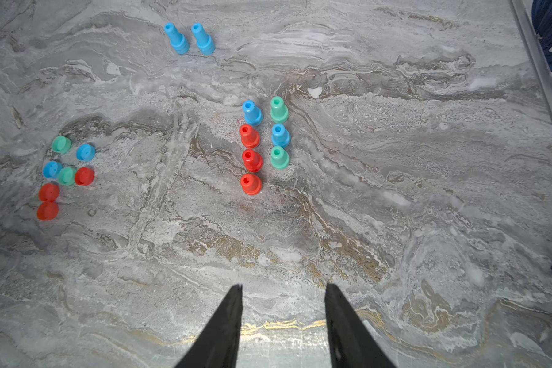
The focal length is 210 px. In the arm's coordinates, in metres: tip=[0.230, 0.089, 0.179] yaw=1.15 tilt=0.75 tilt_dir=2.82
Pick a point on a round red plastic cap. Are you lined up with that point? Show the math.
Round red plastic cap: pixel (50, 189)
Spot straight below the gripper: (299, 263)
Gap right in the image ≈ -0.384 m
Gap up in the image ≈ 0.093 m
Image right, in the arm's axes = (cos(yaw), sin(yaw)) = (cos(1.15), sin(1.15)) = (0.408, 0.913)
Image up, in the arm's axes = (-sin(yaw), cos(yaw)) = (-0.913, 0.408)
Move = gap right × image right + gap up × image up = -0.384 × (0.408, 0.913) + 0.093 × (-0.913, 0.408) = (-0.242, -0.313) m
New position = tip + move = (0.230, 0.089) + (-0.242, -0.313) = (-0.012, -0.224) m
Distance to move = √((-0.242)² + (-0.313)²) = 0.396 m
Lined up (within 0.02 m)? 0.396 ≥ 0.02, so no
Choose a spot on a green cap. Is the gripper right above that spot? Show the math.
Green cap: pixel (279, 156)
Spot straight below the gripper: (299, 263)
Gap right in the image ≈ -0.023 m
Gap up in the image ≈ 0.119 m
Image right, in the arm's axes = (cos(yaw), sin(yaw)) = (cos(1.15), sin(1.15)) = (0.408, 0.913)
Image up, in the arm's axes = (-sin(yaw), cos(yaw)) = (-0.913, 0.408)
Move = gap right × image right + gap up × image up = -0.023 × (0.408, 0.913) + 0.119 × (-0.913, 0.408) = (-0.118, 0.028) m
New position = tip + move = (0.230, 0.089) + (-0.118, 0.028) = (0.112, 0.117) m
Distance to move = √((-0.118)² + 0.028²) = 0.121 m
Lined up (within 0.02 m)? 0.121 ≥ 0.02, so no
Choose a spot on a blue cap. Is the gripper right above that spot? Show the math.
Blue cap: pixel (84, 154)
Spot straight below the gripper: (299, 263)
Gap right in the image ≈ -0.336 m
Gap up in the image ≈ 0.146 m
Image right, in the arm's axes = (cos(yaw), sin(yaw)) = (cos(1.15), sin(1.15)) = (0.408, 0.913)
Image up, in the arm's axes = (-sin(yaw), cos(yaw)) = (-0.913, 0.408)
Move = gap right × image right + gap up × image up = -0.336 × (0.408, 0.913) + 0.146 × (-0.913, 0.408) = (-0.270, -0.247) m
New position = tip + move = (0.230, 0.089) + (-0.270, -0.247) = (-0.040, -0.158) m
Distance to move = √((-0.270)² + (-0.247)²) = 0.366 m
Lined up (within 0.02 m)? 0.366 ≥ 0.02, so no
